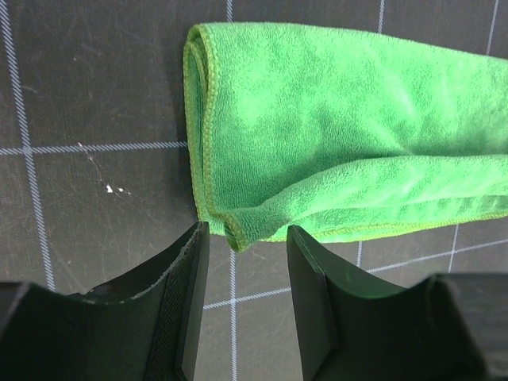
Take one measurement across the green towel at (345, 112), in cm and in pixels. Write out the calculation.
Physical size ~ 13.7 cm
Edge pixels: (345, 29), (345, 240)
Apparent size = 240 - 29 = 211 px
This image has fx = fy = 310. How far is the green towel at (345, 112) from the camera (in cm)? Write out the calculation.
Distance from the camera = focal length * physical size / apparent size = 310 * 13.7 / 211 = 20.1 cm
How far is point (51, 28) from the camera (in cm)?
14.4
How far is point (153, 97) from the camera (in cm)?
16.6
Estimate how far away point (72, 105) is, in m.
0.15
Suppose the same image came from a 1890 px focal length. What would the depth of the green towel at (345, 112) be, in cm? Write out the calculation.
Distance from the camera = focal length * physical size / apparent size = 1890 * 13.7 / 211 = 122.7 cm
